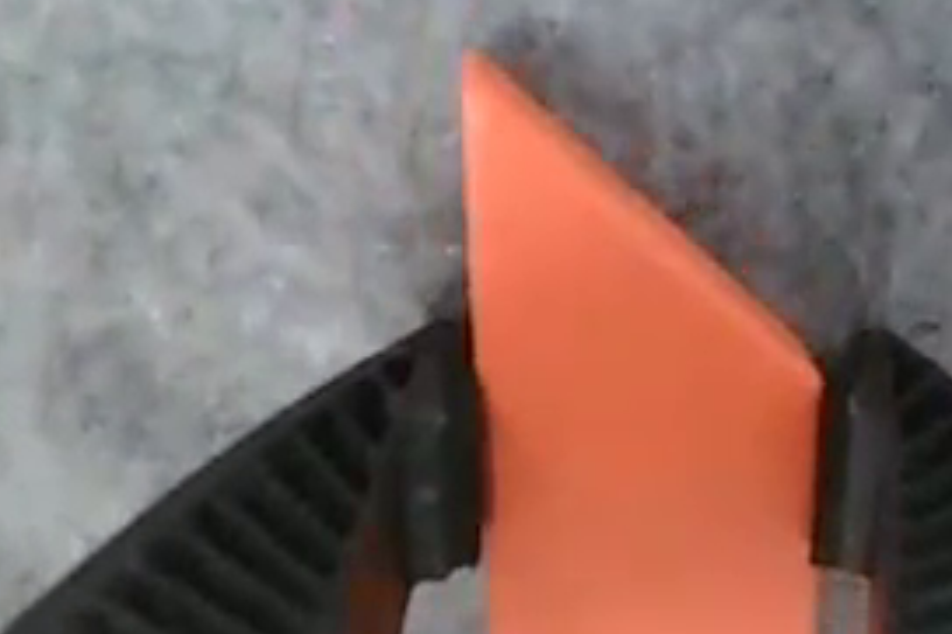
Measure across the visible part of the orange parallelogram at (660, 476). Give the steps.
Real size ≈ 2.4 cm
Edges: (488, 485), (816, 468)
Apparent size = √((816 − 488)² + (485 − 468)²) = 328 px
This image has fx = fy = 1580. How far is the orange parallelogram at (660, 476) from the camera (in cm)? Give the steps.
Distance from the camera = focal length × real size ÷ apparent size = 1580 × 2.4 ÷ 328 = 11.6 cm
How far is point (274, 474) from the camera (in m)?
0.106
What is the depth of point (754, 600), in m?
0.121
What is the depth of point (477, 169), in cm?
11.1
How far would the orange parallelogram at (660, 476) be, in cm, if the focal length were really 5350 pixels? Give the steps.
Distance from the camera = focal length × real size ÷ apparent size = 5350 × 2.4 ÷ 328 = 39.1 cm
